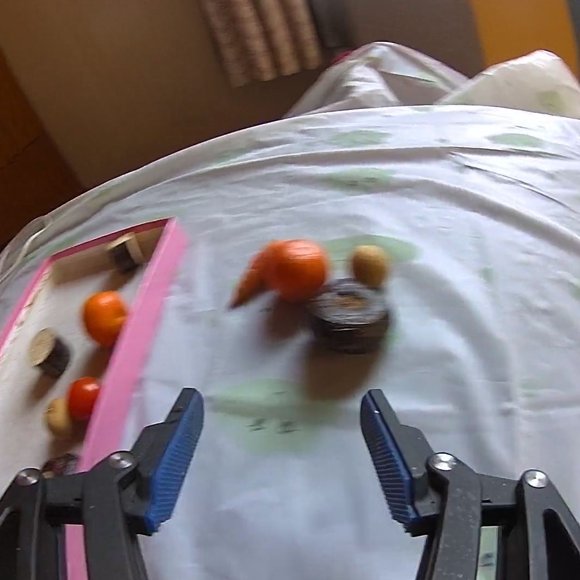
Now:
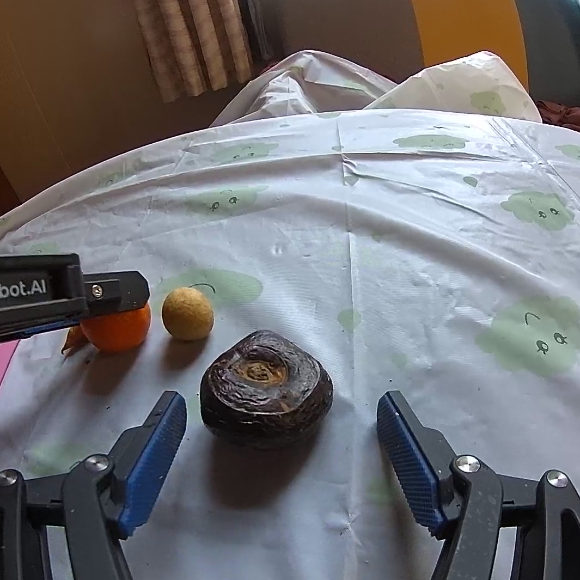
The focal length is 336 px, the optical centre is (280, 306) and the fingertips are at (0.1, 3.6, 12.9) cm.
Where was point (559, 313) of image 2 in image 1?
out of view
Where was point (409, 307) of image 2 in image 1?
[525, 268]
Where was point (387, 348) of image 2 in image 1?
[516, 294]
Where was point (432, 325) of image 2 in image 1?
[542, 281]
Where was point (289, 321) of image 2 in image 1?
[445, 274]
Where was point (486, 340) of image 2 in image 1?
[577, 294]
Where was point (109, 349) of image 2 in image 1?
[290, 298]
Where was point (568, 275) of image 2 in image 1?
out of view
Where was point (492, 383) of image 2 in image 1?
out of view
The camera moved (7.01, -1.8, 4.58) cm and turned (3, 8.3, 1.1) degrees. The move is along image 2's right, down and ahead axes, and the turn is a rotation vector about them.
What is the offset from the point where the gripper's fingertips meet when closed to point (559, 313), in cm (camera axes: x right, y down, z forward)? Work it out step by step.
Match in image 1: out of view, so can't triangulate
Depth by eye ≈ 12.4 cm
Right of the camera ≈ 13.9 cm
Down from the camera ≈ 0.4 cm
Offset = (right, down, depth) - fingertips = (13.9, 0.4, 12.4) - (0.1, 3.6, 12.9) = (13.8, -3.2, -0.5) cm
Is that point where the fingertips would close? no
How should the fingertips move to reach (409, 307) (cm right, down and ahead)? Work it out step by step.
Match in image 1: (525, 268)
Lens distortion: too large to triangulate
Depth by eye ≈ 14.9 cm
Right of the camera ≈ 6.0 cm
Down from the camera ≈ 0.1 cm
Offset = (right, down, depth) - fingertips = (6.0, 0.1, 14.9) - (0.1, 3.6, 12.9) = (5.9, -3.5, 2.0) cm
Is that point where the fingertips would close? no
